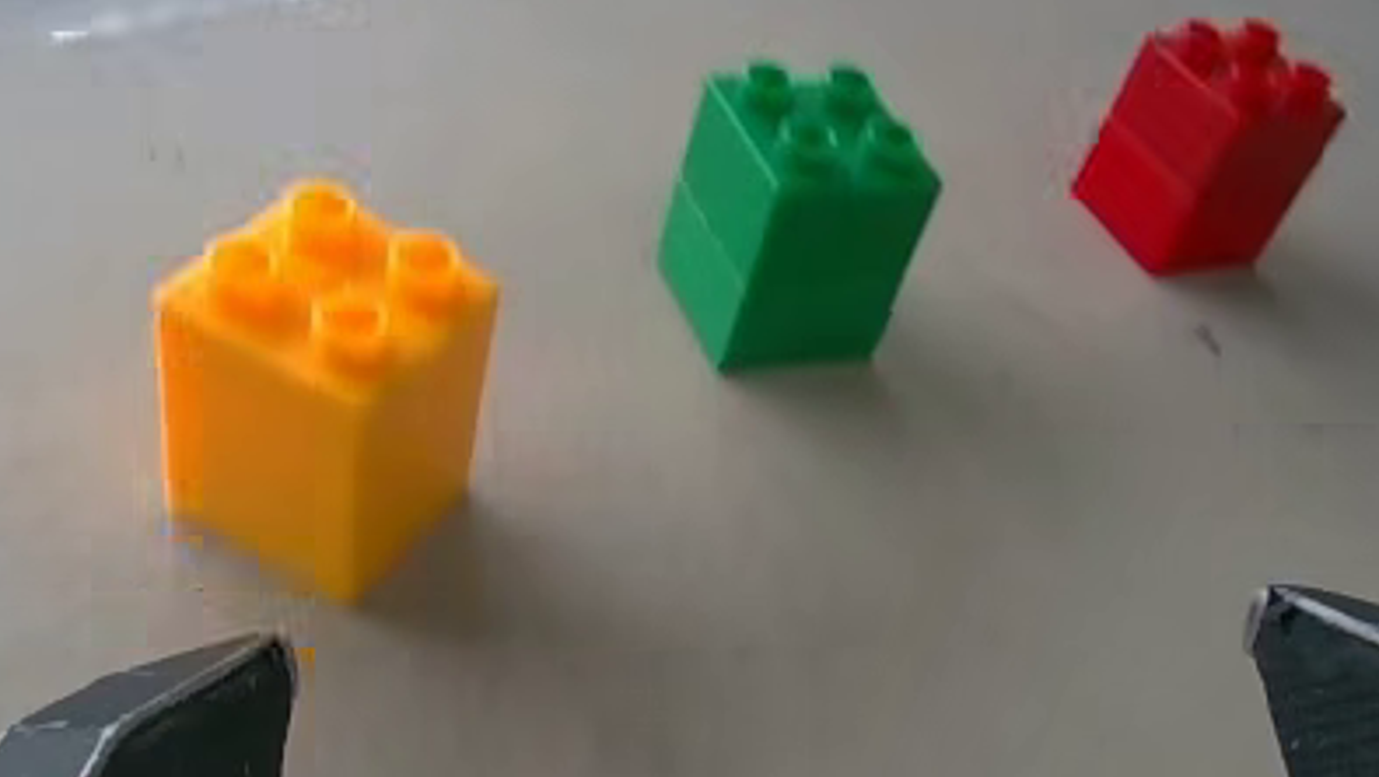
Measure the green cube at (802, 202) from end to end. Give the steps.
Physical size ~ 4.8 cm
Opposite edges: (758, 361), (841, 68)
Size in the image = sqrt((841 - 758)**2 + (361 - 68)**2) = 305 px
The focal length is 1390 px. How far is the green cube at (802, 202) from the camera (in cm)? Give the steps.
Depth = focal length * physical size / size in the image = 1390 * 4.8 / 305 = 21.9 cm
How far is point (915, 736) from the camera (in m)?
0.183
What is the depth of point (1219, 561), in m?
0.219
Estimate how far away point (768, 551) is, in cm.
20.1
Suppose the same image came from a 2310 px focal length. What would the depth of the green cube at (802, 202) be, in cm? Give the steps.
Depth = focal length * physical size / size in the image = 2310 * 4.8 / 305 = 36.4 cm
